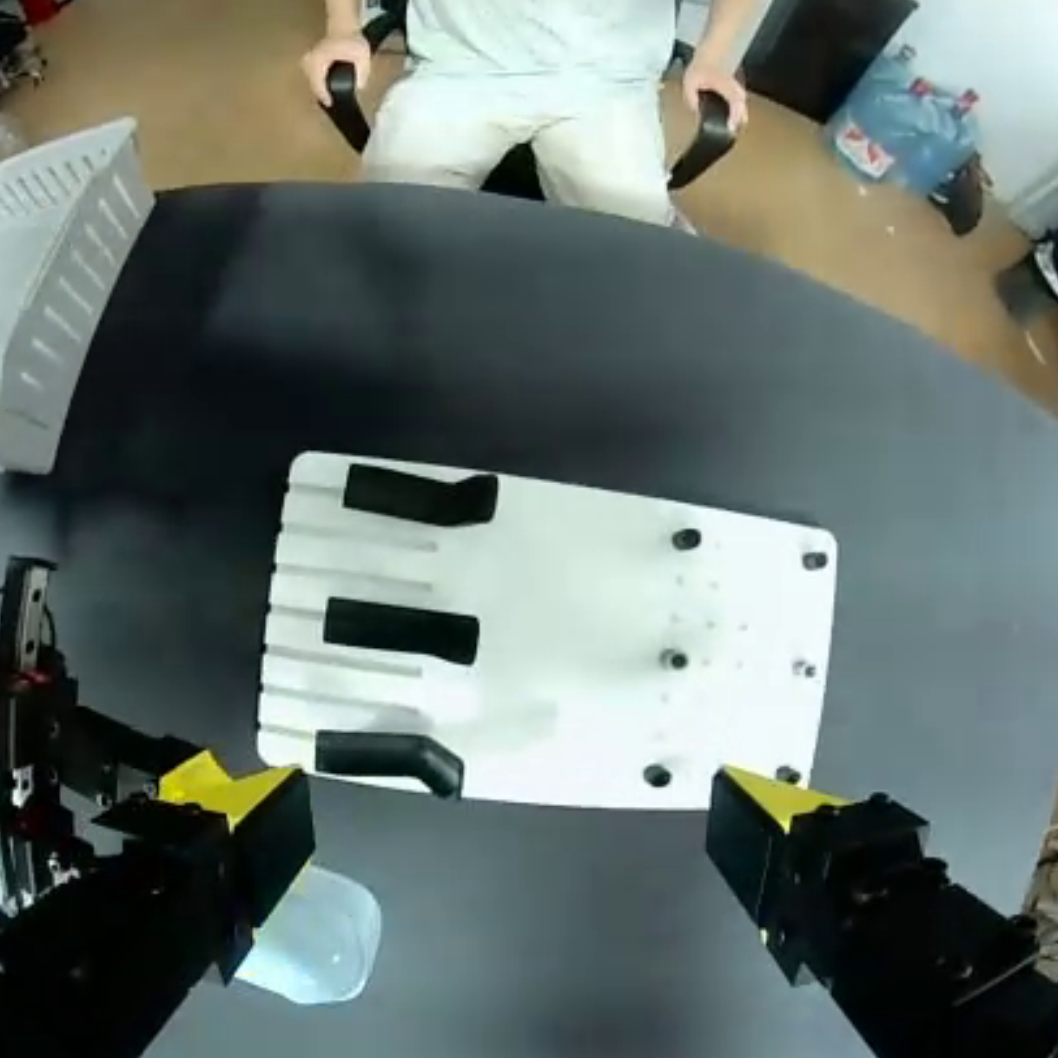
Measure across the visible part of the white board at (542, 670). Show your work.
True size ≈ 15.7 cm
Edge pixels: (523, 802), (570, 487)
Size in pixels = √((570 - 523)² + (802 - 487)²) = 318 px
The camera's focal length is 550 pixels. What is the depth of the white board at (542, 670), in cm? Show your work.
Distance from the camera = focal length × true size / size in pixels = 550 × 15.7 / 318 = 27.2 cm
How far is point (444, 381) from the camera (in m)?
0.27
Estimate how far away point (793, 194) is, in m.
1.16
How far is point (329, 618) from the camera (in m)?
0.23
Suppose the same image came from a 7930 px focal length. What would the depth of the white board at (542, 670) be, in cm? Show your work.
Distance from the camera = focal length × true size / size in pixels = 7930 × 15.7 / 318 = 391.5 cm
